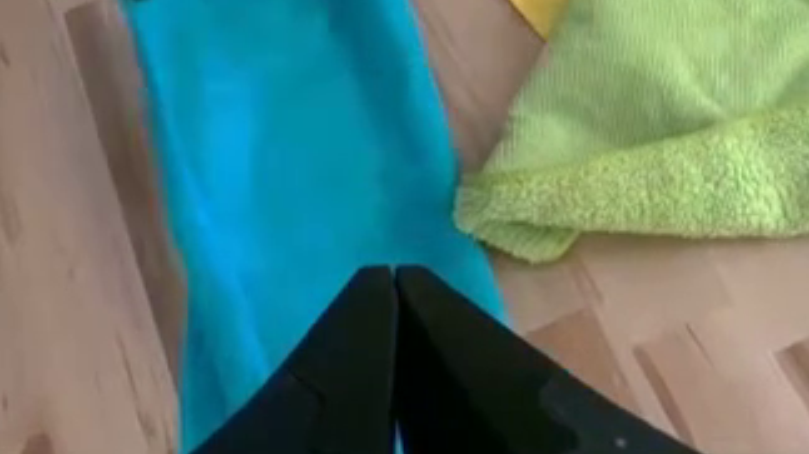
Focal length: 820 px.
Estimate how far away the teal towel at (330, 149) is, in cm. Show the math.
Actual size ≈ 12.8 cm
Endpoints: (166, 198), (443, 116)
Size in pixels = √((443 − 166)² + (198 − 116)²) = 289 px
Depth = focal length × actual size / size in pixels = 820 × 12.8 / 289 = 36.3 cm
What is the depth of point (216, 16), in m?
0.41
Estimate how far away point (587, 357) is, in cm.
31.8
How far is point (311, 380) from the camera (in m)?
0.07
